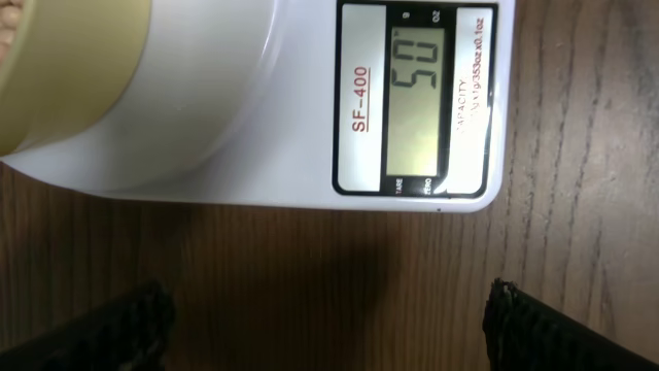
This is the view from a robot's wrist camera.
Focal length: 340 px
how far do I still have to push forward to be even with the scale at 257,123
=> 0.047 m.
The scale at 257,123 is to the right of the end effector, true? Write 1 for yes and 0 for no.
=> 0
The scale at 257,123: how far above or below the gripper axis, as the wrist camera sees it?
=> Up 0.040 m.
